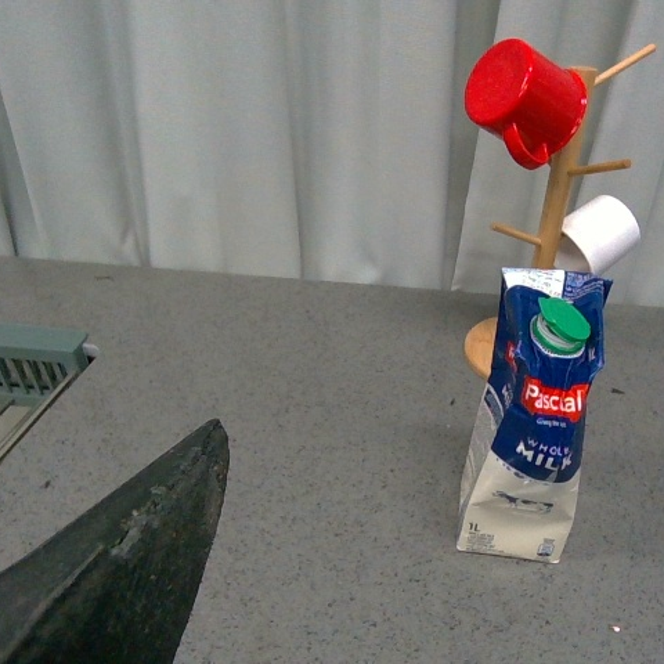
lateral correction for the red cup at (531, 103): right
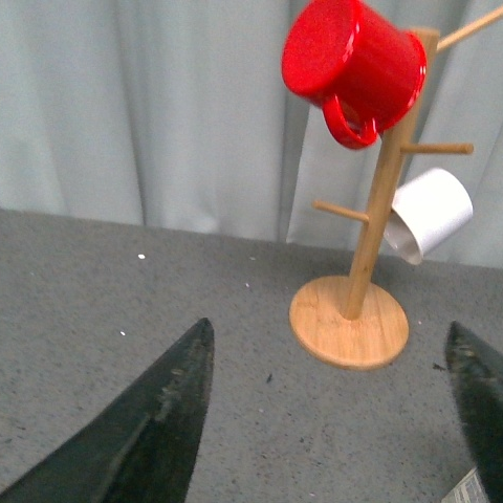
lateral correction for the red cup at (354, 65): right
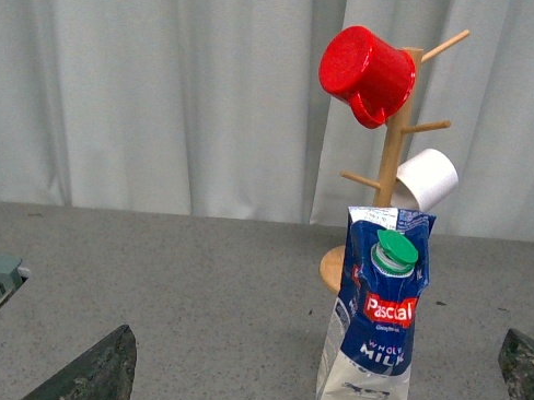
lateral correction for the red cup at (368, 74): right
